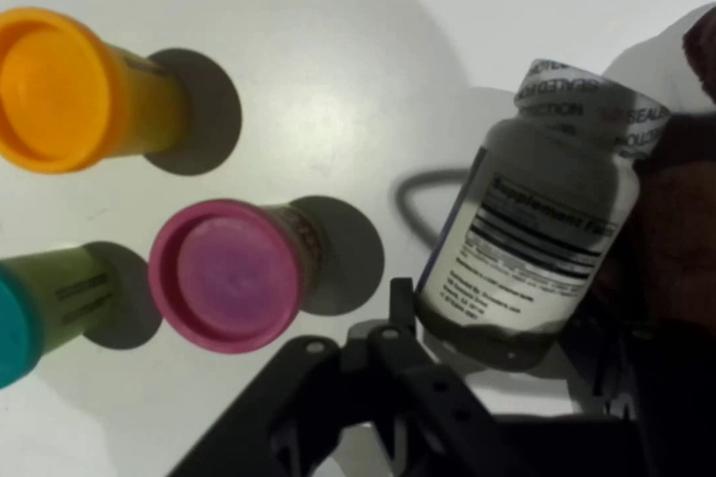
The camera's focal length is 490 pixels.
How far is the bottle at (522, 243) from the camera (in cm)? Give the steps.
Actual span ≈ 8.1 cm
Opposite edges: (468, 354), (605, 79)
Span in the image = √((605 - 468)² + (354 - 79)²) = 307 px
Distance from the camera = focal length · actual span / span in the image = 490 · 8.1 / 307 = 12.9 cm
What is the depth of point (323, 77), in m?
0.189
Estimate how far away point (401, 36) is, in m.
0.182
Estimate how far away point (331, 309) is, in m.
0.209
